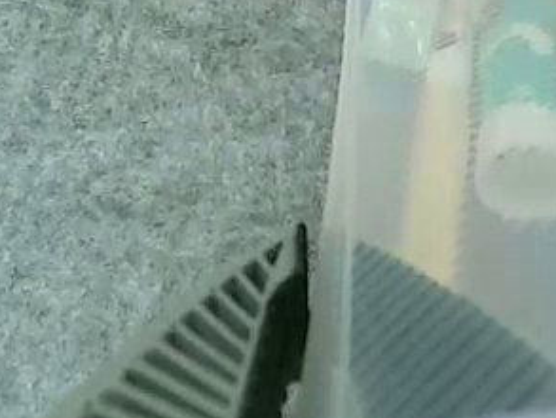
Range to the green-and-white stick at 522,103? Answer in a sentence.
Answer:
Along the camera's viewing axis, the green-and-white stick at 522,103 is 20.0cm out.
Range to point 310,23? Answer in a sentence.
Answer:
Along the camera's viewing axis, point 310,23 is 24.0cm out.
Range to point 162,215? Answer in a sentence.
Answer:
Along the camera's viewing axis, point 162,215 is 25.1cm out.
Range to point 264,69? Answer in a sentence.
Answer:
Along the camera's viewing axis, point 264,69 is 24.3cm out.
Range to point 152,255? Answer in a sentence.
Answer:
Along the camera's viewing axis, point 152,255 is 25.3cm out.
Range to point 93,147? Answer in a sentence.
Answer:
Along the camera's viewing axis, point 93,147 is 24.6cm out.
